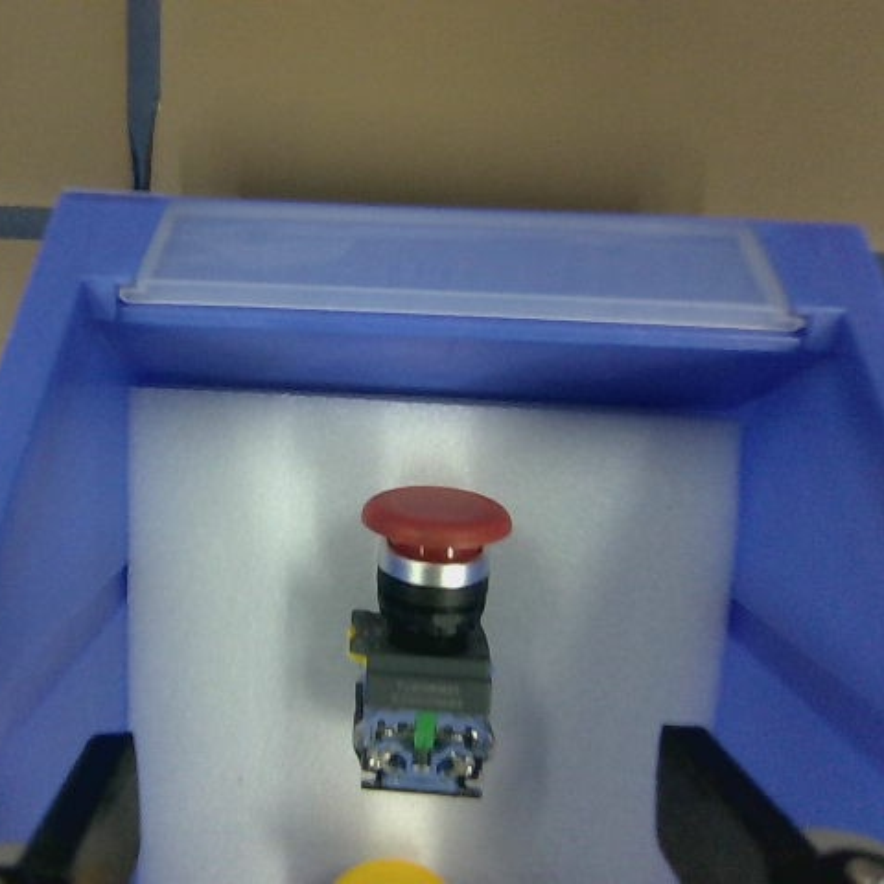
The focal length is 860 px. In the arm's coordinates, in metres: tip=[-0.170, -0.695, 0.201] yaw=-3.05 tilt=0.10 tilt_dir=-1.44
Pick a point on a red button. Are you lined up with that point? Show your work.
Red button: pixel (433, 628)
Spot straight below the gripper: (379, 673)
Gap right in the image ~ 0.014 m
Gap up in the image ~ 0.011 m
Image right, in the arm's axes = (cos(yaw), sin(yaw)) = (cos(-3.05), sin(-3.05)) = (-0.996, -0.091)
Image up, in the arm's axes = (-sin(yaw), cos(yaw)) = (0.091, -0.996)
Move = gap right * image right + gap up * image up = 0.014 * (-0.996, -0.091) + 0.011 * (0.091, -0.996) = (-0.013, -0.012) m
Goal = tip + move = (-0.170, -0.695) + (-0.013, -0.012) = (-0.183, -0.707) m
Length of the move = sqrt((-0.013)**2 + (-0.012)**2) = 0.018 m
Lined up (within 0.02 m)? 0.018 < 0.02, so yes
